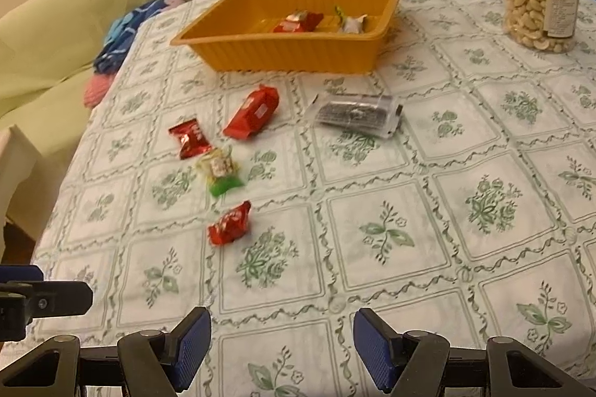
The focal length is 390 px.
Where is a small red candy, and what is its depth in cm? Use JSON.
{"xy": [229, 222], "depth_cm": 29.7}
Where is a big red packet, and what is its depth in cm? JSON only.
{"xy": [252, 111], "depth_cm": 37.1}
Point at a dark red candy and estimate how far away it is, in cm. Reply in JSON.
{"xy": [190, 137], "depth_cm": 38.6}
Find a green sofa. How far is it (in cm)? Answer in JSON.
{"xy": [22, 28], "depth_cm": 138.6}
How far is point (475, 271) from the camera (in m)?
0.237
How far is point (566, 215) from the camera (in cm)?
23.4
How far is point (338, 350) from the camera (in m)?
0.230
